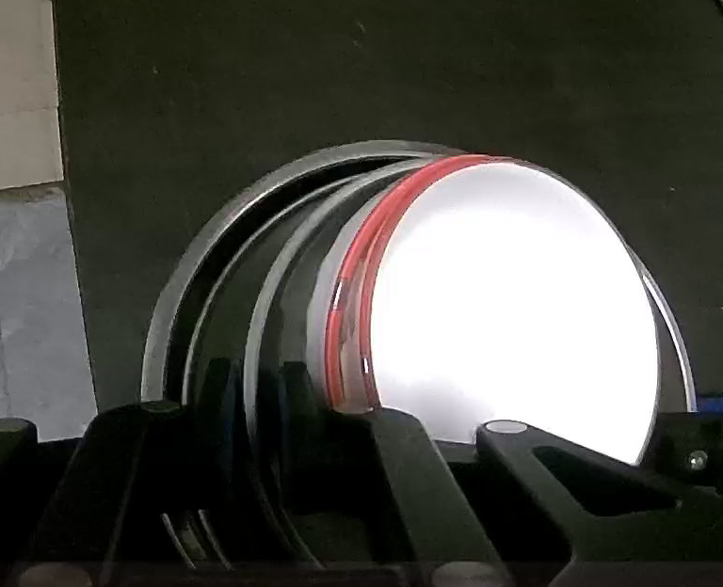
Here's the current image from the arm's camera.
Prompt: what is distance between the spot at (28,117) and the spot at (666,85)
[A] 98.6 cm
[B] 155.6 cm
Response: [A] 98.6 cm

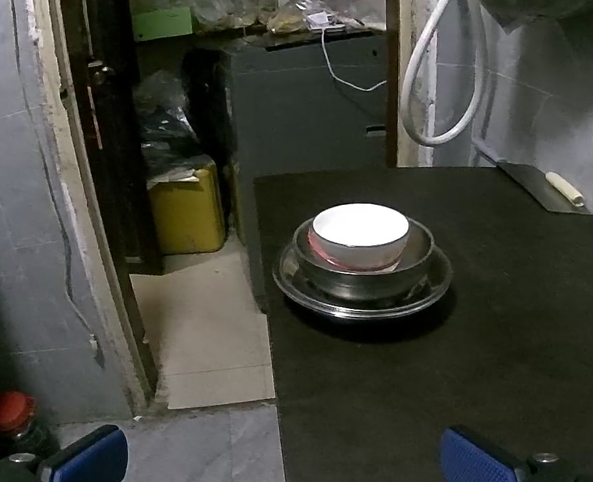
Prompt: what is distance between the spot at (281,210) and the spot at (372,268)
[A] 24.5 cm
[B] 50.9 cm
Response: [A] 24.5 cm

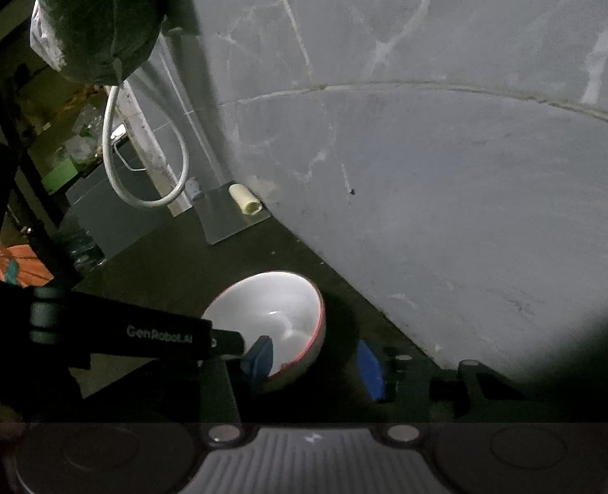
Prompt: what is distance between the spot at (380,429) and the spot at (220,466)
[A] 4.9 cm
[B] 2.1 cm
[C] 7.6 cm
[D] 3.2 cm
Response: [D] 3.2 cm

